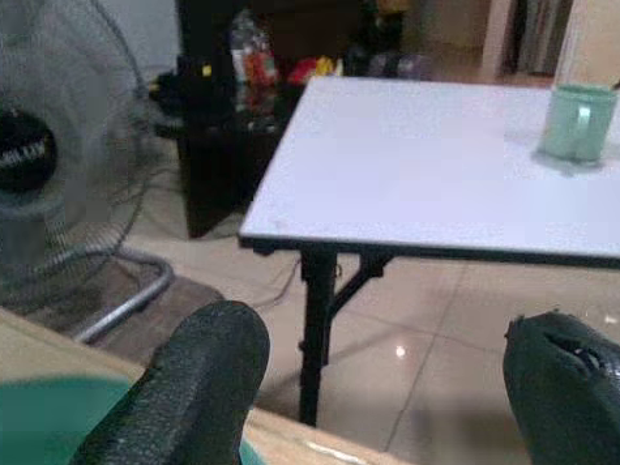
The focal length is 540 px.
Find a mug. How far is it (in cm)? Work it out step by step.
Position in the image: (581, 109)
Opposite edges: (568, 159), (587, 86)
Span in pixels = sqrt((587 - 568)**2 + (159 - 86)**2) = 75 px
Physical span ~ 9.3 cm
Distance = focal length * physical span / span in pixels = 540 * 9.3 / 75 = 67.0 cm
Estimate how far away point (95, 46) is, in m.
0.688
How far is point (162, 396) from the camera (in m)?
0.067
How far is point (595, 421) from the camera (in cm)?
7.0
